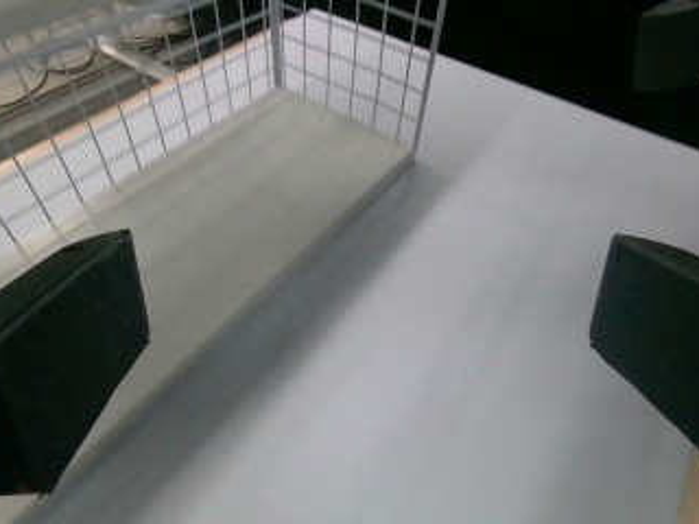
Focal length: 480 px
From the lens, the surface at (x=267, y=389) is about 26.9 centimeters away.
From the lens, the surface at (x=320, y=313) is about 30.5 centimeters away.
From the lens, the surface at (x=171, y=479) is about 23.5 centimeters away.
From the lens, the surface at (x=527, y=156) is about 42.5 centimeters away.
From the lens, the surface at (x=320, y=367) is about 28.0 centimeters away.
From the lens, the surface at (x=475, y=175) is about 40.3 centimeters away.
